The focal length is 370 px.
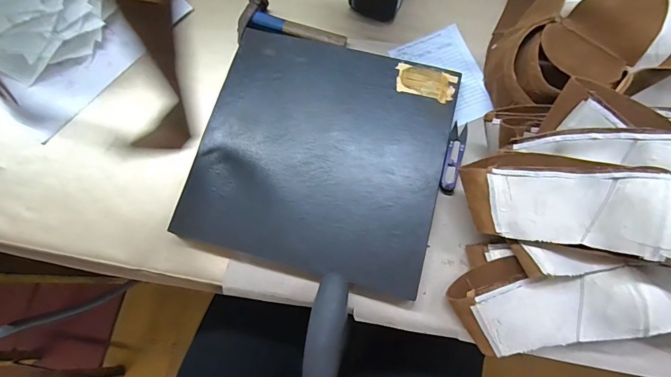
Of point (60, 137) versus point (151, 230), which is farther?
point (60, 137)

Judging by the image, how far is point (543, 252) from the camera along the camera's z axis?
395 millimetres

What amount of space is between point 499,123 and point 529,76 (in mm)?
67

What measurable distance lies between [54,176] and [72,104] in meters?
0.114

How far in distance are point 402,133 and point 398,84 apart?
2.82 inches

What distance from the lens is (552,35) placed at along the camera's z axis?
453mm

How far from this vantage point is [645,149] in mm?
381

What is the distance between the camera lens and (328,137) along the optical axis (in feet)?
1.533

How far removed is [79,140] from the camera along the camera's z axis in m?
0.496

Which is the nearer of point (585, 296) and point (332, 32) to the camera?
point (585, 296)

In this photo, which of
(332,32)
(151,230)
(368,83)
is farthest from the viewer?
(332,32)

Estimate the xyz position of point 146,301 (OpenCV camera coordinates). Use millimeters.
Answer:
(-566, 339, 1097)

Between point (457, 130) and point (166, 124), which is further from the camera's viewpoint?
point (457, 130)

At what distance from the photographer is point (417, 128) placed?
469 mm

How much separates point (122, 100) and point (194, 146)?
0.438ft

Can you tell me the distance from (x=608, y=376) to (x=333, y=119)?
1096mm

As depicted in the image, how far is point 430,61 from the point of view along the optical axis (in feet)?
1.722

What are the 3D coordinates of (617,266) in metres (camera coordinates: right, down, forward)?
(0.291, 0.080, 0.379)

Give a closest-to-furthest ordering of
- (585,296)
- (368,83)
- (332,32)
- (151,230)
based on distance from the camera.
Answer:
1. (585,296)
2. (151,230)
3. (368,83)
4. (332,32)

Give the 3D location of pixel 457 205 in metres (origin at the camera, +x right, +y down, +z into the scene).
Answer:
(0.153, 0.022, 0.459)

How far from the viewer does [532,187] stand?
0.399 metres

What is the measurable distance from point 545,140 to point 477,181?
89 millimetres

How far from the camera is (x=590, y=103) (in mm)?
384
